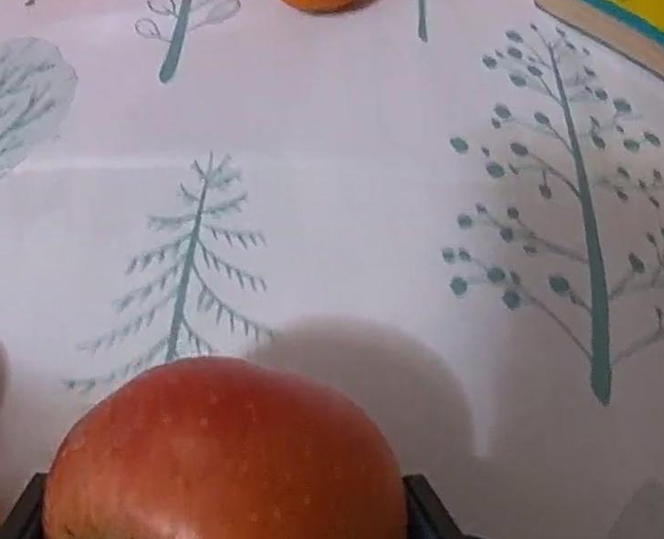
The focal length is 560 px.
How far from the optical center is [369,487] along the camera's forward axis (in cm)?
8.4

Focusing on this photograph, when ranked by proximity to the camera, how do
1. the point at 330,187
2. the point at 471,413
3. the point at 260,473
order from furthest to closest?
the point at 330,187 > the point at 471,413 > the point at 260,473

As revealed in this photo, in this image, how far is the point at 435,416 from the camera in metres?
0.132

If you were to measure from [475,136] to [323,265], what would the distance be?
0.063 m

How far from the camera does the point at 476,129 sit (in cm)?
16.5

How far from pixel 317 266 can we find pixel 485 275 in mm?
45

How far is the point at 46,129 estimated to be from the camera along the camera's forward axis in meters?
0.179

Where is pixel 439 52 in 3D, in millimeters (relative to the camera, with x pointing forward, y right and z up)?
(178, 39, 75)

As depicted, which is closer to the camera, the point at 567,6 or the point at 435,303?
the point at 435,303

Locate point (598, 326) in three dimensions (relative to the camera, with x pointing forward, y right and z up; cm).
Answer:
(13.8, 7.3, -1.3)

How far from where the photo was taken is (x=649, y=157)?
0.158 m

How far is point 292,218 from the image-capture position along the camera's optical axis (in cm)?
15.6

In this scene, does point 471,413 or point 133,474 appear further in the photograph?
point 471,413

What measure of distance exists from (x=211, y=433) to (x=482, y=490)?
3.03 inches

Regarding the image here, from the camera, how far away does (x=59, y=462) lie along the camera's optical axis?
0.275 feet

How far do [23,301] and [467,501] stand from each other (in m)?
0.140

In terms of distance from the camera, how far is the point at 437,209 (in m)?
0.154

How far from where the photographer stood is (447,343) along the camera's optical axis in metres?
0.139

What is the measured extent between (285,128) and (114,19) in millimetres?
100

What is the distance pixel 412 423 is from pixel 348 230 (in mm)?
55

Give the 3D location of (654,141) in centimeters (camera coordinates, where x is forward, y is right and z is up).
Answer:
(16.0, 11.0, 4.5)

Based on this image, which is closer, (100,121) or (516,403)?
(516,403)

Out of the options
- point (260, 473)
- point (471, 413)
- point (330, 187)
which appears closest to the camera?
point (260, 473)
